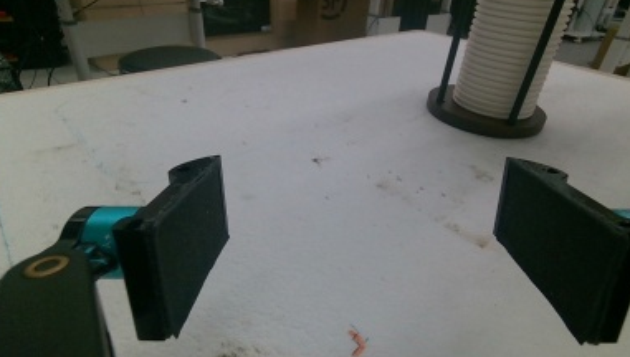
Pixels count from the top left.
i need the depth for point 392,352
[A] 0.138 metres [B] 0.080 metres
[A]
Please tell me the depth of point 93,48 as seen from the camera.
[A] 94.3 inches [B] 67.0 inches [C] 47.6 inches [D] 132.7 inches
[B]
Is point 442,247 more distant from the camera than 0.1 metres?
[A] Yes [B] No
[A]
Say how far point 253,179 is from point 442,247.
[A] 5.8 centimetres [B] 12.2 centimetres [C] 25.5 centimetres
[B]
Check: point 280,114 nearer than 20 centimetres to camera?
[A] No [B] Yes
[A]
